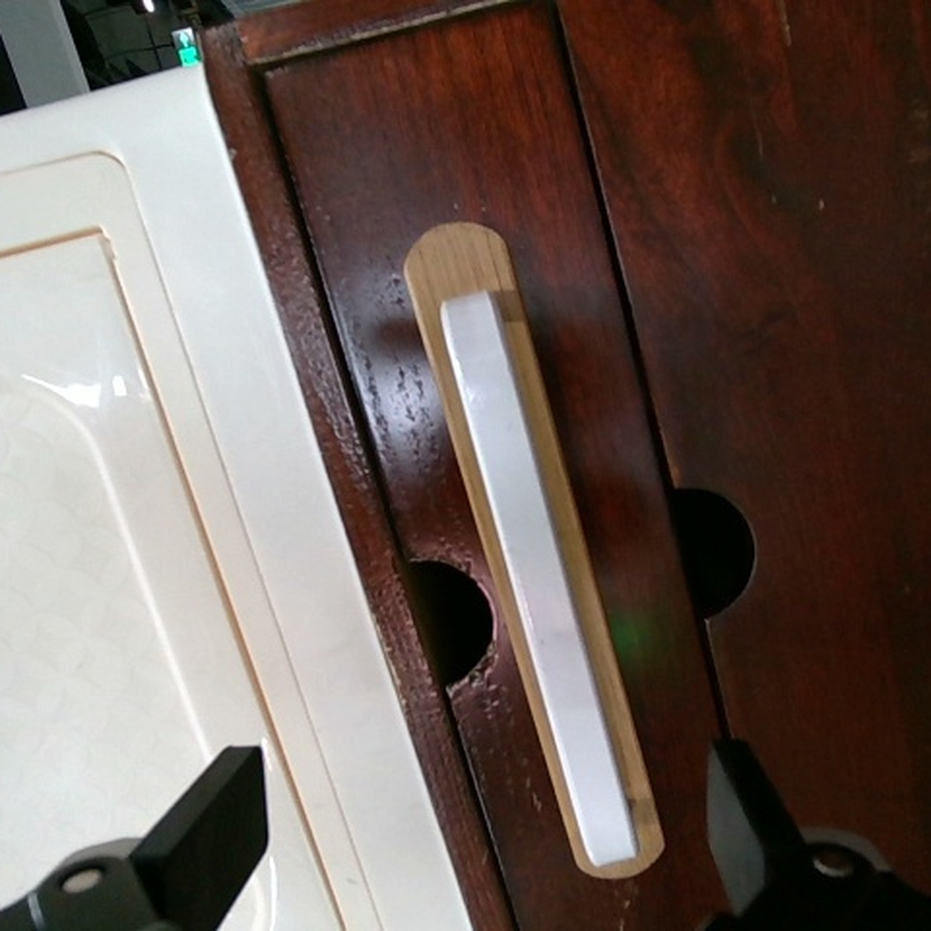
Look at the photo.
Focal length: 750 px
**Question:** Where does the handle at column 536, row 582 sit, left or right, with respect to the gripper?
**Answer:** right

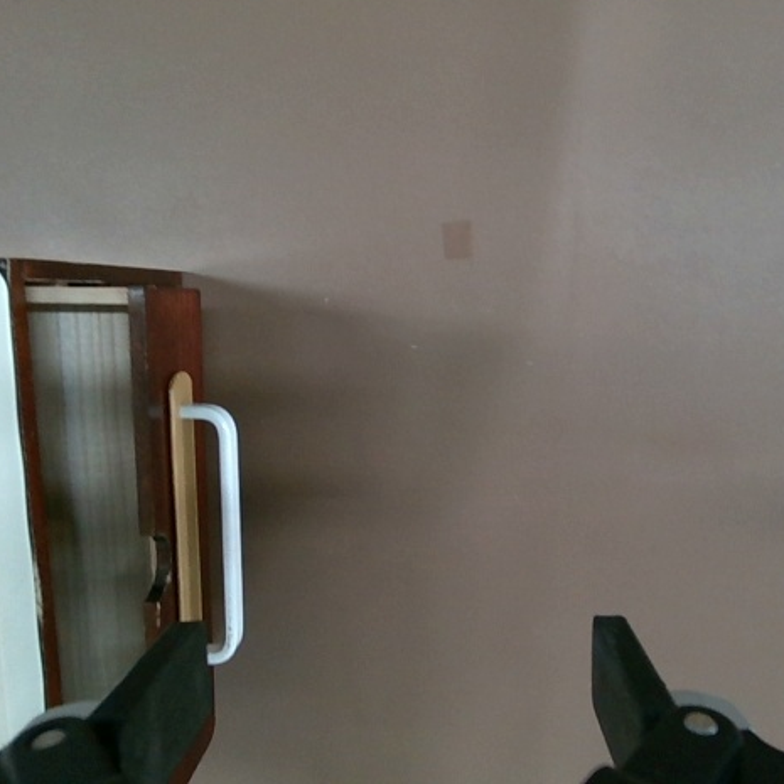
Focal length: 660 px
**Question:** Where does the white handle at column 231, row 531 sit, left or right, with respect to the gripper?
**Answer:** left

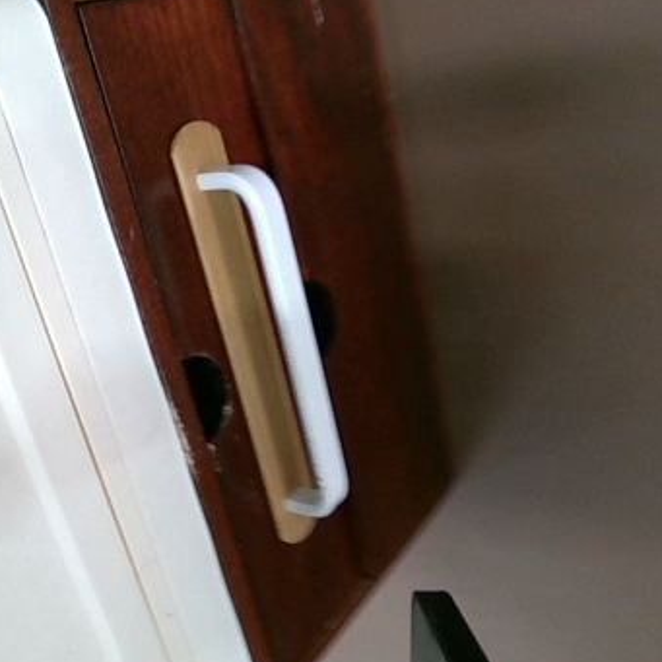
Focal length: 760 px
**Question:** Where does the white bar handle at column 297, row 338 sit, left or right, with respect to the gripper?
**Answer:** right

